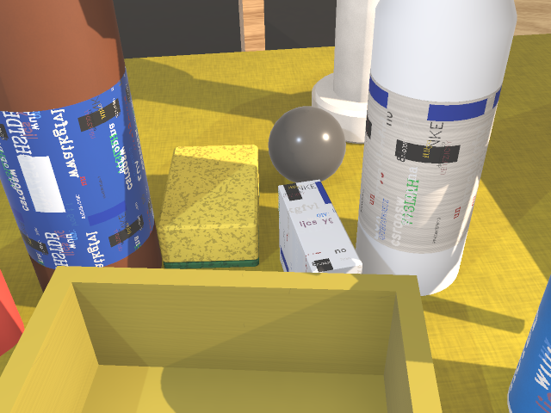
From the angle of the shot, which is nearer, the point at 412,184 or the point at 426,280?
the point at 412,184

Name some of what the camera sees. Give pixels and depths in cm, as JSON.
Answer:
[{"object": "ball", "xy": [306, 144], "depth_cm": 47.1}]

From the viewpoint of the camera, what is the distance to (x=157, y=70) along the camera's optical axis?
71.3cm

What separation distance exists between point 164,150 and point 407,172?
11.35 inches

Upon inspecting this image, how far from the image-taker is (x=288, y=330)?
0.333 metres

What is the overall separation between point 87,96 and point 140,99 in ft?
1.134

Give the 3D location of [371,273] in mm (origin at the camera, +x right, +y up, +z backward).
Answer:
(68, -47, -414)

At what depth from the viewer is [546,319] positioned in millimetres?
280

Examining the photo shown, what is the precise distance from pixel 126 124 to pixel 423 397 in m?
0.223

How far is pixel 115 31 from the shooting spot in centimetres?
32.6

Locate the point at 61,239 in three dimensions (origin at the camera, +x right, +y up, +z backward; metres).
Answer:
(-0.132, -0.020, -0.361)

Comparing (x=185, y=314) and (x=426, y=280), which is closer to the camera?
(x=185, y=314)

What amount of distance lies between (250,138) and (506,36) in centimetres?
31.3

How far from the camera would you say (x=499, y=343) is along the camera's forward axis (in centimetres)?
37.3

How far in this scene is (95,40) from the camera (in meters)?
0.307

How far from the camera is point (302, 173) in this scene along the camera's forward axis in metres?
0.483

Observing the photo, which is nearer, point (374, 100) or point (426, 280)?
point (374, 100)

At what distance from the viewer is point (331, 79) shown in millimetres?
602
